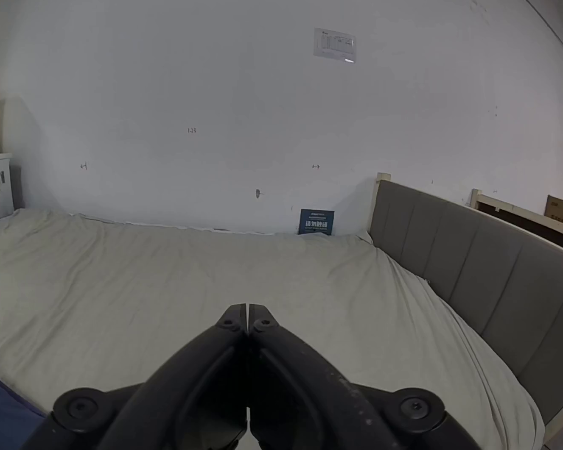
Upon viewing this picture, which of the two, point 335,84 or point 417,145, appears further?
point 417,145

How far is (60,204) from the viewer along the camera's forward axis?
1.019 metres

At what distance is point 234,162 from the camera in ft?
3.590

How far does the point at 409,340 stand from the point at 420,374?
0.104m

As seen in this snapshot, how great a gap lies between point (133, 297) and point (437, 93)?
1.719 m

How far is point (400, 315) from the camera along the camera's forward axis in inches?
22.66

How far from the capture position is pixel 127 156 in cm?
100.6

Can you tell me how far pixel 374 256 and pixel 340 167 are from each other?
48.1cm

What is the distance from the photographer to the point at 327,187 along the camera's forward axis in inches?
46.93

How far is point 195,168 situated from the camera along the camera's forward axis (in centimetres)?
107.6

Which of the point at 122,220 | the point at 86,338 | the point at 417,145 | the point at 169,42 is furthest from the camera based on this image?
the point at 417,145

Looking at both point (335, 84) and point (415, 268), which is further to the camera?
point (335, 84)

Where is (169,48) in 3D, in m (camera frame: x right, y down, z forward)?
(-0.522, -0.853, 0.863)

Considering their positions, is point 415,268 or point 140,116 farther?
point 140,116

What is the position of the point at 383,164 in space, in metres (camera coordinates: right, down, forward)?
(0.551, -0.308, 1.190)

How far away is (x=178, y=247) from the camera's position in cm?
86.2

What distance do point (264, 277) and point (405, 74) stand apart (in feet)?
4.156

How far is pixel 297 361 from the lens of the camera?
69 millimetres

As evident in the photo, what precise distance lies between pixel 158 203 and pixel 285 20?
1.137 m

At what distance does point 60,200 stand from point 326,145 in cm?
155.9

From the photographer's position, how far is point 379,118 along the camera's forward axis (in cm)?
111.1

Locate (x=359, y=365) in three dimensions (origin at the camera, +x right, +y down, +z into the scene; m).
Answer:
(0.166, 0.291, 0.435)

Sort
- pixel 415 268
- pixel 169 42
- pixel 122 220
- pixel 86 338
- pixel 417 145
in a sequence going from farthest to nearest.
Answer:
pixel 417 145
pixel 122 220
pixel 169 42
pixel 415 268
pixel 86 338
